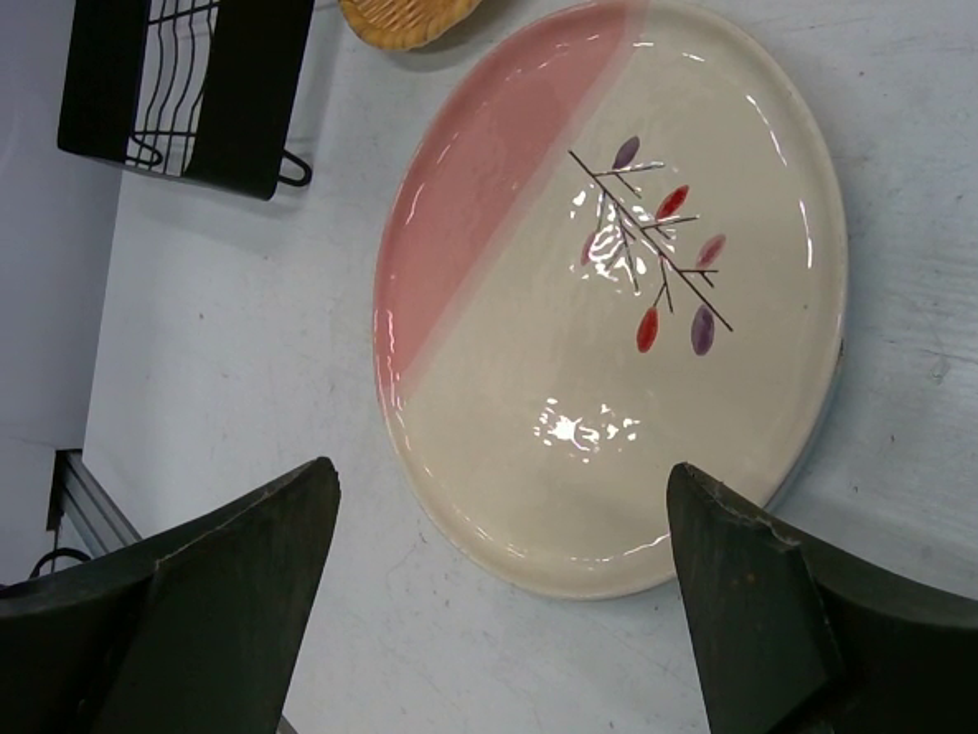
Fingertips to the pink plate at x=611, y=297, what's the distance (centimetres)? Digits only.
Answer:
9.7
